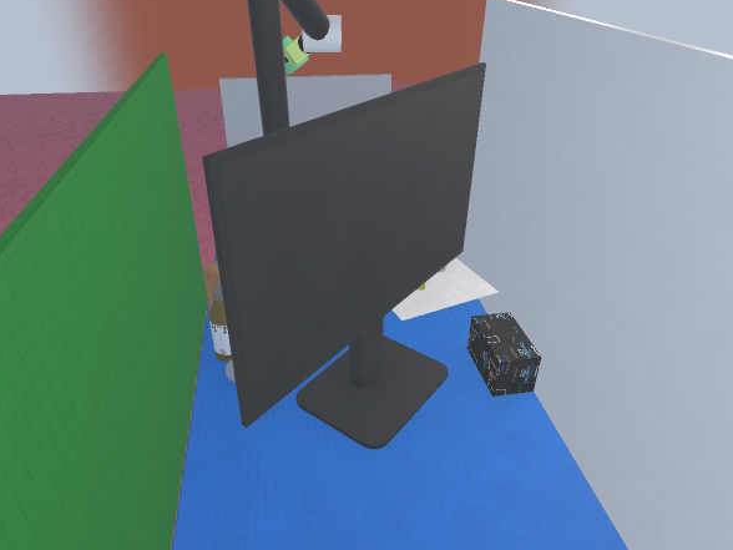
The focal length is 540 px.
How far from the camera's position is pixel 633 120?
1.079m

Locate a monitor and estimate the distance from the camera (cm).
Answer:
(343,250), 67.1 cm

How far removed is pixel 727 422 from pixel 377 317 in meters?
0.613

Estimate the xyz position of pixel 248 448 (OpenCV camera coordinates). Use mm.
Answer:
(-168, 248, 775)

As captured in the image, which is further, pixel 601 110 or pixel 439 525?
pixel 601 110

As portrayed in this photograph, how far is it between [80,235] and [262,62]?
21.29 inches

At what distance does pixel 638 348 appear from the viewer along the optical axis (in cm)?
111.8

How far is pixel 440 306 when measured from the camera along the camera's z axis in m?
1.081

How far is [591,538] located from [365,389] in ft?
1.197

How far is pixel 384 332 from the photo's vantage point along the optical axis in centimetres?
100.7

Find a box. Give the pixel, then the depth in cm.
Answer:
(503, 354), 84.6 cm

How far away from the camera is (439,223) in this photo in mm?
872

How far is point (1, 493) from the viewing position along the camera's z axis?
1.907 ft

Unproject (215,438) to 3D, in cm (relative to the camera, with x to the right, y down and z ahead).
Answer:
(-22.1, 23.8, 78.9)

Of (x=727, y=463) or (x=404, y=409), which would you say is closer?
(x=404, y=409)

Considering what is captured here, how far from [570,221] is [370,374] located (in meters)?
0.742

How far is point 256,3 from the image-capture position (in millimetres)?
1071

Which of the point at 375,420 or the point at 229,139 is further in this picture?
the point at 229,139

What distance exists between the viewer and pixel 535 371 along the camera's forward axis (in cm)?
85.8
